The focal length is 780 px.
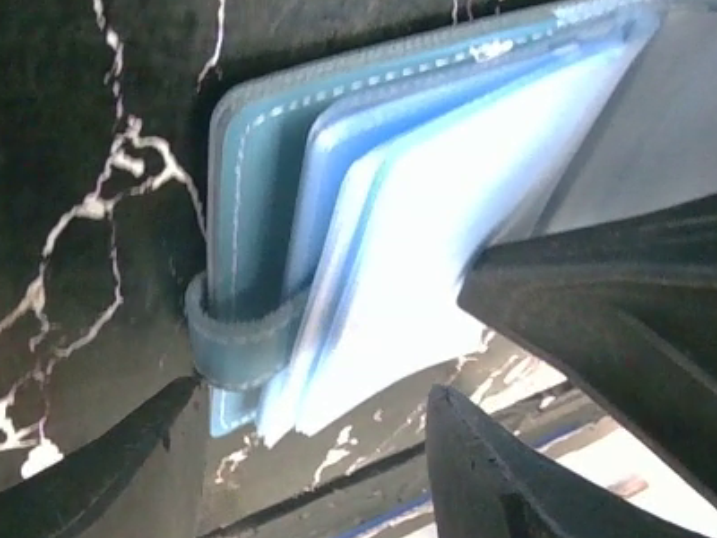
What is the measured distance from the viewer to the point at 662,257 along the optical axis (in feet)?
0.490

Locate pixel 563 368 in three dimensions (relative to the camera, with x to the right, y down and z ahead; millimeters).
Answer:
(47, 23, 181)

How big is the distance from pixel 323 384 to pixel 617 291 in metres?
0.063

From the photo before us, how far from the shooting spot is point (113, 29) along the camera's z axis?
0.288ft

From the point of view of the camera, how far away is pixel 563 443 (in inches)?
18.36

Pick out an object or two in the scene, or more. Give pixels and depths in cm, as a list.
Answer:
- card holder (269, 189): 11.6 cm

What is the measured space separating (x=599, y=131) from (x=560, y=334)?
0.147 feet

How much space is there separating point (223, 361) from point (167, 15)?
0.064 m

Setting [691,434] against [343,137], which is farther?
[691,434]

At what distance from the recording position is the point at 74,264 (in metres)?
0.115

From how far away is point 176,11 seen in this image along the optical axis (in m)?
0.091

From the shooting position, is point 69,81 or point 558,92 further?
point 558,92

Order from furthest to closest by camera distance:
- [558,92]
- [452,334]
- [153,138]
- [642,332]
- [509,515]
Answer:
[452,334], [642,332], [558,92], [153,138], [509,515]

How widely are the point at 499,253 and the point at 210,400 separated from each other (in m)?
0.071

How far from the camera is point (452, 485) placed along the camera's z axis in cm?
11.6

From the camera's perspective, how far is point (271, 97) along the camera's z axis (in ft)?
0.342

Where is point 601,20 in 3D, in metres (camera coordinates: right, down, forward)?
(0.039, -0.040, 0.130)

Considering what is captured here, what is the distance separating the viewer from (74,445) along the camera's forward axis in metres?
0.157
